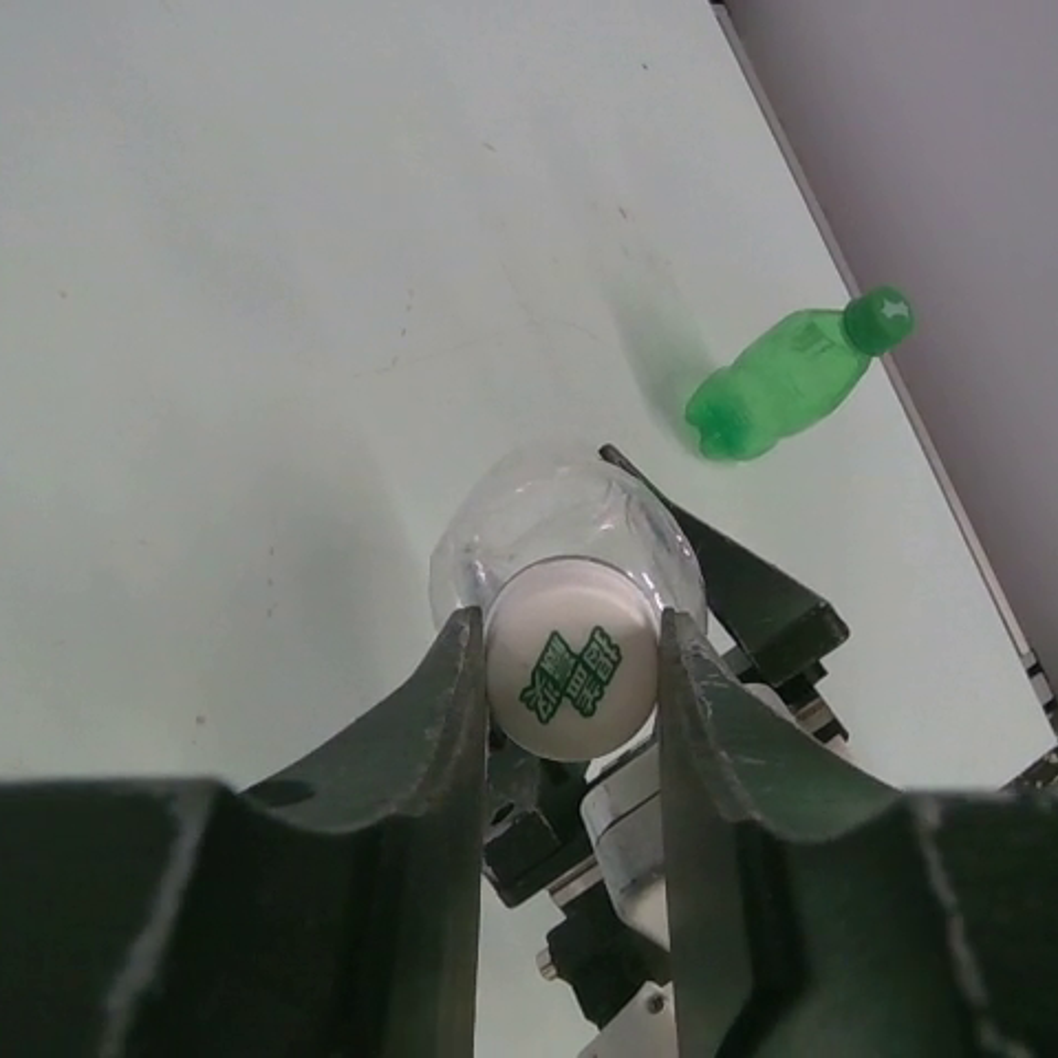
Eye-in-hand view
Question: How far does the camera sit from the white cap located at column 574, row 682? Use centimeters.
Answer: 14.1 centimeters

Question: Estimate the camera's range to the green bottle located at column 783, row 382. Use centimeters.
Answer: 48.3 centimeters

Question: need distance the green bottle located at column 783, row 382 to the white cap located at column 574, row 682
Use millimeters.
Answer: 376 millimeters

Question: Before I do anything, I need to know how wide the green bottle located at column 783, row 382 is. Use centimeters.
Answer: 6.0 centimeters

